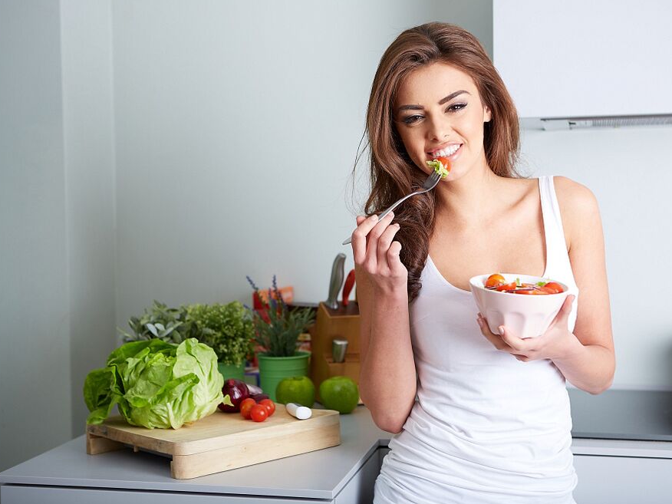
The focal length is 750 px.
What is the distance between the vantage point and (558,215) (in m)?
1.30

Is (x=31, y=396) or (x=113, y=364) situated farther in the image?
(x=31, y=396)

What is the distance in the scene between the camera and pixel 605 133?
6.66 ft

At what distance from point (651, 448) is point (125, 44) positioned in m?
1.91

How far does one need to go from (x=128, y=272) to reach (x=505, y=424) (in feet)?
5.12

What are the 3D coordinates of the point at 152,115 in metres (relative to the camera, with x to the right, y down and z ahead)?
(-0.58, -0.43, 2.40)

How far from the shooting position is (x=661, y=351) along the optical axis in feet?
6.62

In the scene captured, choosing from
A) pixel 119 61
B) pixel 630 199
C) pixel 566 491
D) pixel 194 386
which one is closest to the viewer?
pixel 566 491

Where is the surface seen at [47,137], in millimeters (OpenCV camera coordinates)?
(-844, -334, 2227)

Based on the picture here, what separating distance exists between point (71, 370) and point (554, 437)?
1.55 m

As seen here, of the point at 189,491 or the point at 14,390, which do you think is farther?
the point at 14,390

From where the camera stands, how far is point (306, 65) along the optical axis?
7.42 feet

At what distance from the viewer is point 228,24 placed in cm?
232

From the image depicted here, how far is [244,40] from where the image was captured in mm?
2308

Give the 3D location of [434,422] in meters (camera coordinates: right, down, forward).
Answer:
(0.17, 0.29, 1.29)

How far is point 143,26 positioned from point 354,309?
3.76 feet

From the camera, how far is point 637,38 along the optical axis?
1.66 meters

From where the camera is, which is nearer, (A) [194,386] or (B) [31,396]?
(A) [194,386]

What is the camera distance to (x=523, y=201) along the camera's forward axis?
1.36m

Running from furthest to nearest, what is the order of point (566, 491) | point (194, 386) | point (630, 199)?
point (630, 199) → point (194, 386) → point (566, 491)

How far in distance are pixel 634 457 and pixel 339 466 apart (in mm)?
601

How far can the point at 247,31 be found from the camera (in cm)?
230

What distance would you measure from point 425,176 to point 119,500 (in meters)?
0.82
